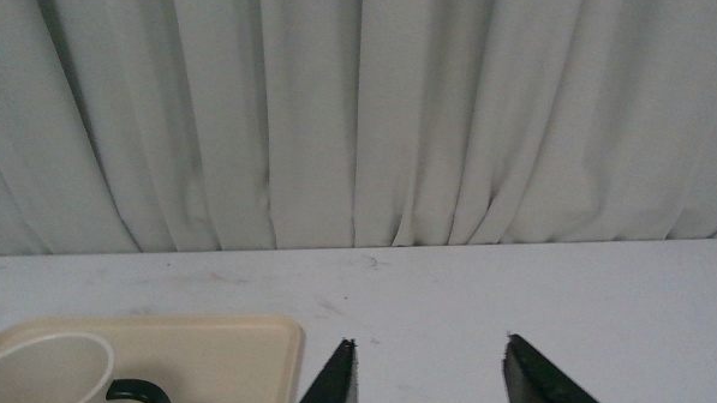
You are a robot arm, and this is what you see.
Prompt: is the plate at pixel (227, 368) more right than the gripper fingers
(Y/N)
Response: N

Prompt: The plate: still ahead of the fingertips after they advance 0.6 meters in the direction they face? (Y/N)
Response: N

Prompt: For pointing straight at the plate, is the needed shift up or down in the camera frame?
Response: Down

